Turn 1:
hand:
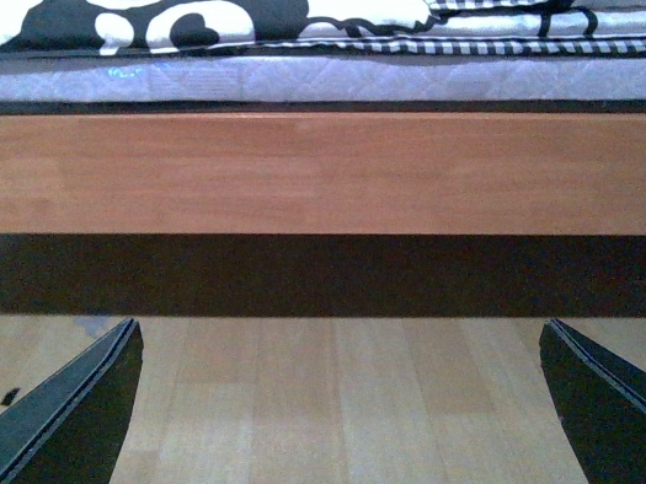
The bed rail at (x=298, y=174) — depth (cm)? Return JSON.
{"value_cm": 62.6}
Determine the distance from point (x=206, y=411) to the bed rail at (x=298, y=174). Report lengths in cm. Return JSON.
{"value_cm": 37.7}
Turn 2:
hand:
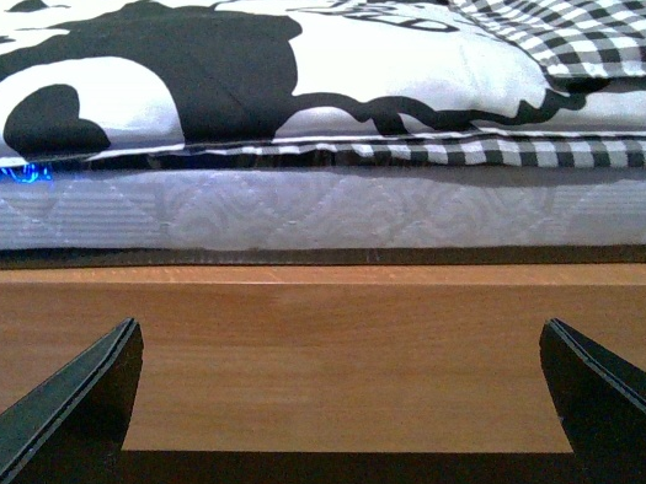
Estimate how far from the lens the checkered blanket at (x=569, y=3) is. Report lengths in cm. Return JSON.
{"value_cm": 33.4}
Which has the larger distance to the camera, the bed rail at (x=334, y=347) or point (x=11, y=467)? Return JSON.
{"value": "bed rail at (x=334, y=347)"}
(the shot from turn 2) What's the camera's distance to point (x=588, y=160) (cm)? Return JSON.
{"value_cm": 27.0}
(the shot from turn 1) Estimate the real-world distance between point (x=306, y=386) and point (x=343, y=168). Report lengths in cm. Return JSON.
{"value_cm": 35.2}
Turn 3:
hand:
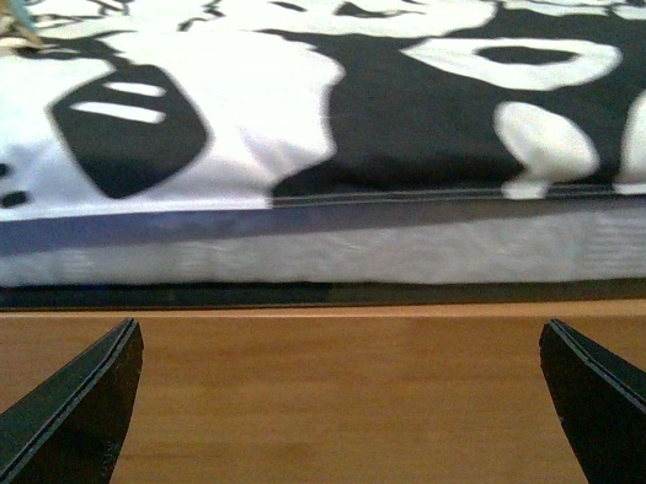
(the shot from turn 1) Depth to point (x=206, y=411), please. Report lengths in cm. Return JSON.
{"value_cm": 71.7}
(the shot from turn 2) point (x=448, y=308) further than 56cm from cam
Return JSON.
{"value": false}
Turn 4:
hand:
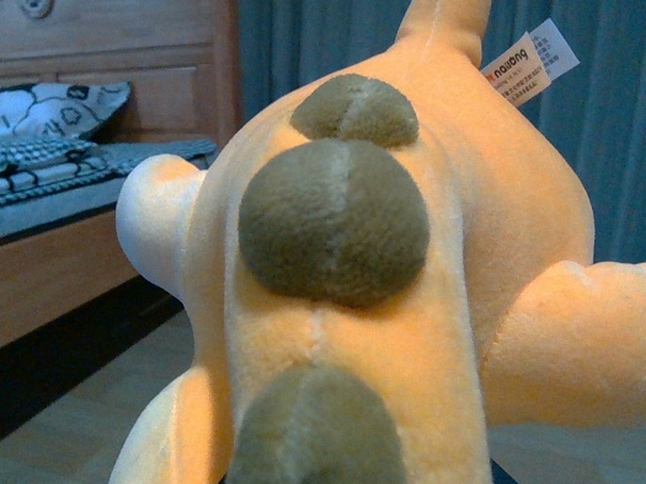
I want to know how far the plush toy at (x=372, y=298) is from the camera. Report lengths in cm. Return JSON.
{"value_cm": 6.2}
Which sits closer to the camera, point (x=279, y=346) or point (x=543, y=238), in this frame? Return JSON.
{"value": "point (x=279, y=346)"}
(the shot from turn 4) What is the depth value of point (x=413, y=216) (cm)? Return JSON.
{"value_cm": 6.3}
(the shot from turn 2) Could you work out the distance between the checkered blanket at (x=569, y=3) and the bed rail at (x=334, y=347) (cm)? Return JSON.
{"value_cm": 27.9}
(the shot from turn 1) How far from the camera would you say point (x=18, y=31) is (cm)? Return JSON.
{"value_cm": 54.2}
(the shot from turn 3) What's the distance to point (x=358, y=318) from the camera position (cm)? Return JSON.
{"value_cm": 23.9}
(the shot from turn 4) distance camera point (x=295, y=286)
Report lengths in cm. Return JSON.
{"value_cm": 6.2}
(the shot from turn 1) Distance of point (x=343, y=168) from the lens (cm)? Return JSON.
{"value_cm": 62.6}
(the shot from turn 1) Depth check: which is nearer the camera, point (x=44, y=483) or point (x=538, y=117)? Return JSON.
{"value": "point (x=44, y=483)"}
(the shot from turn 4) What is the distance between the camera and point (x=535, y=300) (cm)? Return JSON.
{"value_cm": 11.4}
